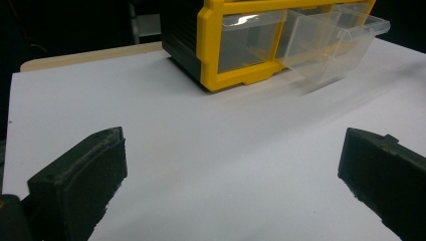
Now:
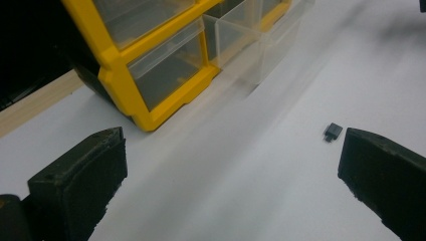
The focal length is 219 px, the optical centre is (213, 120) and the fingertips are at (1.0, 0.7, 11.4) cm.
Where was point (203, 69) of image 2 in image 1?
[267, 62]
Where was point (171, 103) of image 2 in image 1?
[234, 76]
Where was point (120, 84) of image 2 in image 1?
[212, 25]
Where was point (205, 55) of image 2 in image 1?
[273, 54]
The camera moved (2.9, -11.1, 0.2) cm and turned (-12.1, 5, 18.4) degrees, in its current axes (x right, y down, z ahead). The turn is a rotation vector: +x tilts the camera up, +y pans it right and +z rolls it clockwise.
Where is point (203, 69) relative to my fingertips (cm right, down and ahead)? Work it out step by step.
In image 1: (267, 62)
Lens distortion: small
Without the rotation = (267, 62) rotated by (12.1, -5, -18.4) degrees = (221, -2)
Parallax in y = -2 − 69 = -71 px
Pixels from centre = -2 − 120 = -122 px
Depth = (focal length × move down − pixels from centre × move ahead) ÷ parallax = (219 × (-11.1) − (-122) × 0.2) ÷ (-71) = (-2430.9 − (-24.4)) ÷ (-71) = -2406.5 ÷ (-71) = 33.9 cm
Right of the camera = (x − centre x) × depth ÷ focal length = (203 − 213) × 33.9 ÷ 219 = -1.5 cm
Down from the camera = (y − centre y) × depth ÷ focal length = (69 − 120) × 33.9 ÷ 219 = -7.9 cm
From the fingertips = (right, down, depth) − fingertips = (-1.5, -7.9, 33.9) − (1.0, 0.7, 11.4) = (-2.5, -8.6, 22.5) cm
Between the fingers? no
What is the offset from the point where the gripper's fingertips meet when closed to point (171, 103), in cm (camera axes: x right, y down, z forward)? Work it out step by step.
In image 1: (234, 76)
Lens distortion: small
Without the rotation = (234, 76) rotated by (12.1, -5, -18.4) degrees = (192, 24)
Parallax in y = 24 − 103 = -79 px
Pixels from centre = 24 − 120 = -96 px
Depth = (focal length × move down − pixels from centre × move ahead) ÷ parallax = (219 × (-11.1) − (-96) × 0.2) ÷ (-79) = (-2430.9 − (-19.2)) ÷ (-79) = -2411.7 ÷ (-79) = 30.5 cm
Right of the camera = (x − centre x) × depth ÷ focal length = (171 − 213) × 30.5 ÷ 219 = -5.8 cm
Down from the camera = (y − centre y) × depth ÷ focal length = (103 − 120) × 30.5 ÷ 219 = -2.4 cm
From the fingertips = (right, down, depth) − fingertips = (-5.8, -2.4, 30.5) − (1.0, 0.7, 11.4) = (-6.8, -3.1, 19.1) cm
Between the fingers? no
